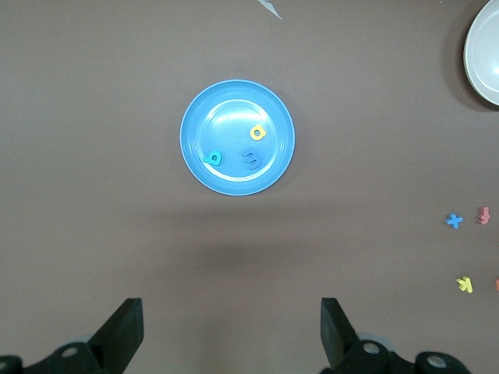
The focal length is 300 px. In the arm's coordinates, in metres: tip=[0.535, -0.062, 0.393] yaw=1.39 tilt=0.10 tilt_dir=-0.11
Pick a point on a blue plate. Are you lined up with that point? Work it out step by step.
Blue plate: at (236, 128)
Going straight down, the gripper lands at: (244, 184)
Gap right in the image ~ -0.011 m
Gap up in the image ~ 0.099 m
Image right, in the arm's axes = (cos(yaw), sin(yaw)) = (cos(1.39), sin(1.39)) = (0.180, 0.984)
Image up, in the arm's axes = (-sin(yaw), cos(yaw)) = (-0.984, 0.180)
Move = gap right * image right + gap up * image up = -0.011 * (0.180, 0.984) + 0.099 * (-0.984, 0.180) = (-0.099, 0.007) m
Goal = tip + move = (0.535, -0.062) + (-0.099, 0.007) = (0.436, -0.055) m
Length of the move = sqrt((-0.099)**2 + 0.007**2) = 0.099 m
Lined up (within 0.02 m)? 0.099 >= 0.02, so no
